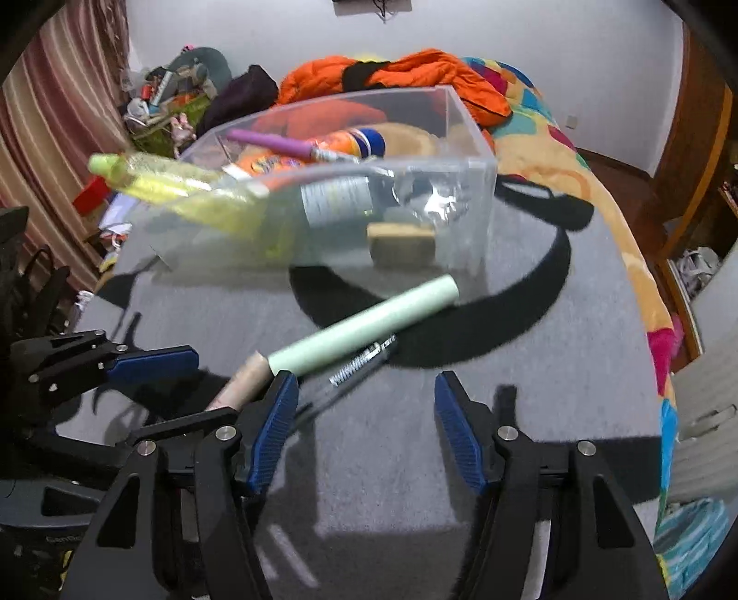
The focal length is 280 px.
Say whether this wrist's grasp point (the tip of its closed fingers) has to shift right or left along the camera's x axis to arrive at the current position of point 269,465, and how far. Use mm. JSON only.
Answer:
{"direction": "left", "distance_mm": 30}

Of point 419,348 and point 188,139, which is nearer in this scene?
point 419,348

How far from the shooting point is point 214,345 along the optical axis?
0.544 feet

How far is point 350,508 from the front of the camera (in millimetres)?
106

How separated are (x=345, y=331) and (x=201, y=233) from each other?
12.1cm

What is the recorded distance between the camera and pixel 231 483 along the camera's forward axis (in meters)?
0.059

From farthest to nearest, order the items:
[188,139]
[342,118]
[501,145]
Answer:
[188,139] → [501,145] → [342,118]

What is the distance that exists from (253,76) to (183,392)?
1.049 metres

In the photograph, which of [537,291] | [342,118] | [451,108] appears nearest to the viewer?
[537,291]

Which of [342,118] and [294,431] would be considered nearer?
[294,431]

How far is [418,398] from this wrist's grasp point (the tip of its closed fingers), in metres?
0.027

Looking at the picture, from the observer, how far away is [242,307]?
0.178m

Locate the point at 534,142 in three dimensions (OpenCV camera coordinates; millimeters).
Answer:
(378, -360, 467)

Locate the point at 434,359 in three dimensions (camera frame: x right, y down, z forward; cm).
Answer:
(3.6, 2.7, 14.0)

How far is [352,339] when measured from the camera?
0.142 meters

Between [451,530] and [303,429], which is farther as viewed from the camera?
[303,429]

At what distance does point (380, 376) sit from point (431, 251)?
0.076m

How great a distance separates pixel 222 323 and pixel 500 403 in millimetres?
173

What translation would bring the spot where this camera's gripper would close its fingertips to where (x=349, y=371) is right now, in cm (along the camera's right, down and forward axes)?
(-0.8, -0.5, 0.8)

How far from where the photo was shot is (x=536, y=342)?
134 mm

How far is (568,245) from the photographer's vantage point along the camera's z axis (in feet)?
0.508

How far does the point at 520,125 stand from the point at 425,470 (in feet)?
2.450

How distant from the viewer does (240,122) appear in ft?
0.759

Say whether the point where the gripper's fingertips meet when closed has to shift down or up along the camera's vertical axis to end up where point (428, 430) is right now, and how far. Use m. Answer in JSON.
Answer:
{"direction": "down", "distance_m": 0.022}

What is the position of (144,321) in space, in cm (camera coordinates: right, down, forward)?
(-18.6, 1.3, 19.0)

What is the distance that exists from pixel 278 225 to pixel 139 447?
0.134m

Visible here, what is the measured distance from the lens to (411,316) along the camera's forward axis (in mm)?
144
